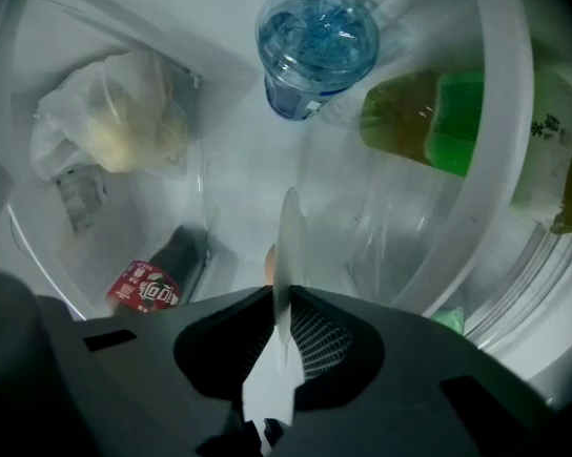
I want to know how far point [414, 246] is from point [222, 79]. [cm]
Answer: 56.3 cm.
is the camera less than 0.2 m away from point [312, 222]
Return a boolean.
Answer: False
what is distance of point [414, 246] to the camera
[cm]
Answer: 36.1 cm.
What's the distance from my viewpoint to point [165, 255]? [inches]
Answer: 9.2 in.
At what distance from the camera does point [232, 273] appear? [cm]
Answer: 35.2 cm.
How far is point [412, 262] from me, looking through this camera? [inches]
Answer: 14.4 in.
